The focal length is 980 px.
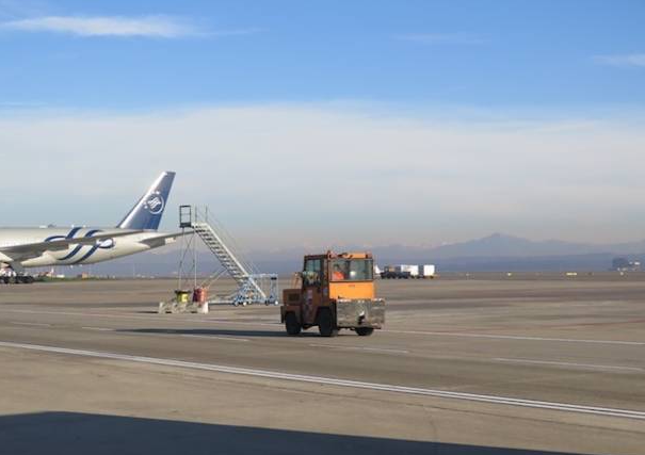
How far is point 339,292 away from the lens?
2967 cm

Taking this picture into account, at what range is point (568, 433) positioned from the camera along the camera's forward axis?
490 inches

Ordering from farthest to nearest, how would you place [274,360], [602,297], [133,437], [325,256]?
1. [602,297]
2. [325,256]
3. [274,360]
4. [133,437]

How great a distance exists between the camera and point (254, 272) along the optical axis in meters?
58.6

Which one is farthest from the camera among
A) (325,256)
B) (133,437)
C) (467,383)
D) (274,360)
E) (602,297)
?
(602,297)

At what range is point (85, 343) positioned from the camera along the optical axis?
28.0 m

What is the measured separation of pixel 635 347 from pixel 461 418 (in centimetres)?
1354

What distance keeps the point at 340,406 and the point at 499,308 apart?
111 ft

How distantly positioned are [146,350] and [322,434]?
46.3 feet

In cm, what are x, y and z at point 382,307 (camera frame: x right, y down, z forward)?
(181, 243, 2967)

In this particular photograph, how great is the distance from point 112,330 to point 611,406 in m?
22.8

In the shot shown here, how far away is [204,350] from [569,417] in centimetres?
1357

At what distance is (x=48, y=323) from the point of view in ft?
128

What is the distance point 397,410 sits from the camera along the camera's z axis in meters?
14.3

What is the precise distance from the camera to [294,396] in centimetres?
1598

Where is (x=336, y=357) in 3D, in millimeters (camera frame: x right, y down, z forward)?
(327, 3074, 23075)

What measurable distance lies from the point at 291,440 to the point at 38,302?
170 ft

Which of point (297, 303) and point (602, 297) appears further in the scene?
point (602, 297)

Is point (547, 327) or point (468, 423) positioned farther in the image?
point (547, 327)

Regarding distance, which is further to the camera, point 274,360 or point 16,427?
point 274,360

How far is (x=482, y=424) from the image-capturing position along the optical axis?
13.1 m

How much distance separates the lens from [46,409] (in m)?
14.9

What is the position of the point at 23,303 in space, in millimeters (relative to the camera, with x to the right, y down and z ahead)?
(-18185, 4613, 59485)
